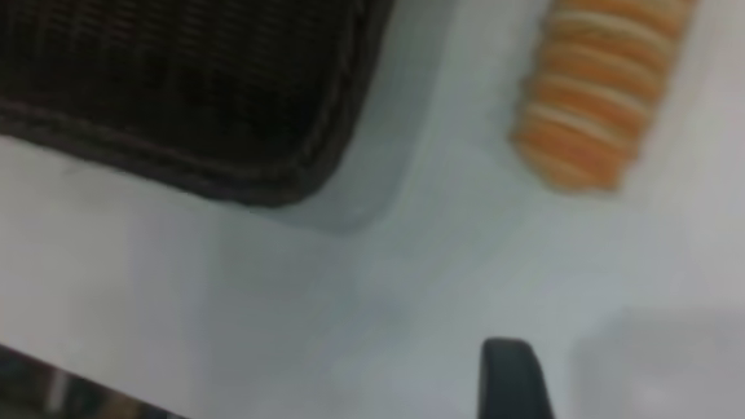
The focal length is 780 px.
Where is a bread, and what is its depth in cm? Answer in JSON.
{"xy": [613, 38], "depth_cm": 34.1}
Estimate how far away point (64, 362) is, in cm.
42.9
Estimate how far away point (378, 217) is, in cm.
39.8
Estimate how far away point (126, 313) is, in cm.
42.4
